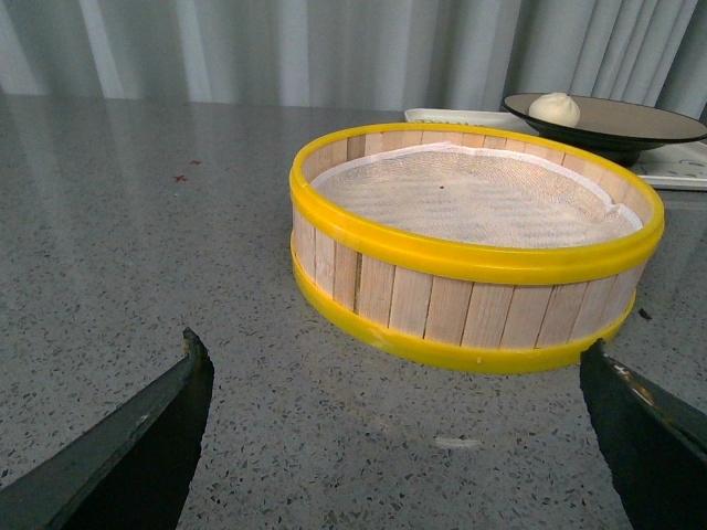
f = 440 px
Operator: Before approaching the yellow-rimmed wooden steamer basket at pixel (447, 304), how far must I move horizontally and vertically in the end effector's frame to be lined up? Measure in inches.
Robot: 1.3 in right; 1.6 in down.
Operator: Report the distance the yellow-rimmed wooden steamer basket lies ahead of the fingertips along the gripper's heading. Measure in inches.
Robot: 3.3 in.
